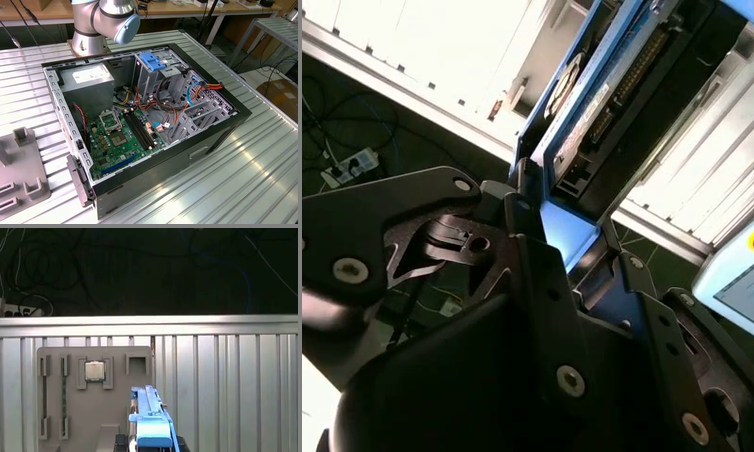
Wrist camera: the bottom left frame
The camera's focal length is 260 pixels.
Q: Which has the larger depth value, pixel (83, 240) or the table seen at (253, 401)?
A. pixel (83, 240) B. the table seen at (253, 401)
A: A
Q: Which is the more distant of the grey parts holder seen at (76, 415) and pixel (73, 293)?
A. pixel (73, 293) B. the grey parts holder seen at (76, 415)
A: A
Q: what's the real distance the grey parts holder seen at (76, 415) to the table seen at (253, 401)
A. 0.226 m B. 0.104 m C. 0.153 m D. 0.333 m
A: D
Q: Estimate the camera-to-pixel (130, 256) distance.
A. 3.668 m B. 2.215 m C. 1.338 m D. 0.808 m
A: C
